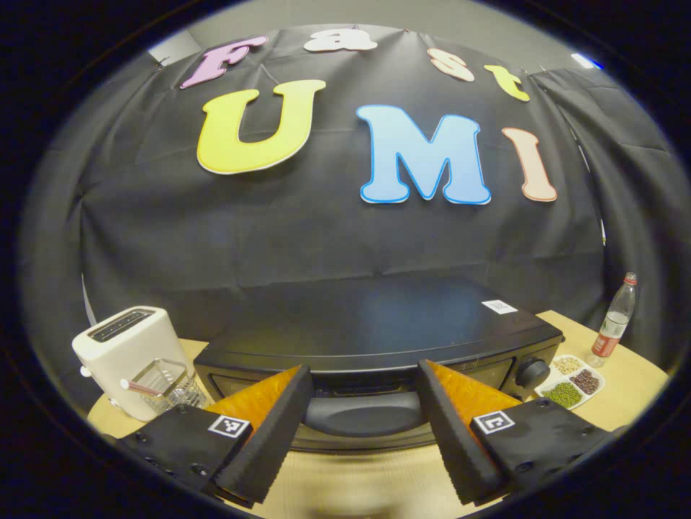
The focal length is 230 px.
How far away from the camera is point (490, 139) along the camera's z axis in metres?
0.509

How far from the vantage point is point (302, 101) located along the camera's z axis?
17.79 inches

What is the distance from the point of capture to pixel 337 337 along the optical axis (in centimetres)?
19.5

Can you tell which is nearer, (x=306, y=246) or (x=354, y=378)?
(x=354, y=378)

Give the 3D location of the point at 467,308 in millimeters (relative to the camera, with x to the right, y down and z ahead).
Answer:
(137, 63, 228)

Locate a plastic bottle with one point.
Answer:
(613, 324)

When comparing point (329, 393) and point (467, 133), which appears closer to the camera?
point (329, 393)

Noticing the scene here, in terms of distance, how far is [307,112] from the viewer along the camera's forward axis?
1.507 feet

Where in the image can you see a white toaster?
[127, 353]

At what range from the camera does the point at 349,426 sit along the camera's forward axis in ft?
0.335

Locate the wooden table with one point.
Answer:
(358, 486)

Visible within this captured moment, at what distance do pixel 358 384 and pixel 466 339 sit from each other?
9.9 cm

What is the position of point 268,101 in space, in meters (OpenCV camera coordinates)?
(-0.209, -0.470, 0.443)

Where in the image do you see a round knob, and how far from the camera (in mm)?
(532, 371), 138 mm

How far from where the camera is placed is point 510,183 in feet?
1.695

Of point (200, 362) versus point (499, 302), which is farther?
point (499, 302)

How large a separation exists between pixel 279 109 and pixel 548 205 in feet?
2.867

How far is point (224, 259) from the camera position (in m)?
0.473

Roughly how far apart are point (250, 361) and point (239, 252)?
37.6cm

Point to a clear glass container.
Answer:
[167, 386]

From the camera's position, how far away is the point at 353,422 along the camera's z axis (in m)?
0.104

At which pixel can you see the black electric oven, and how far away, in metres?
[372, 324], 0.217 metres

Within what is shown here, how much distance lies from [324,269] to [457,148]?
50.4 centimetres
